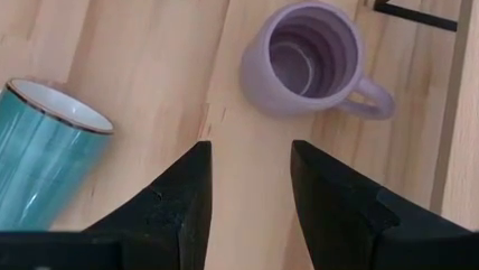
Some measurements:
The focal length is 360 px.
Would the gripper still be short of the ribbed lavender mug at 308,61 after advancing 10 cm in the direction it points? Write 1 for yes and 0 for no.
=> 1
Is the ribbed lavender mug at 308,61 left or right of the gripper, and by how much? (in cm)
=> Right by 8 cm.
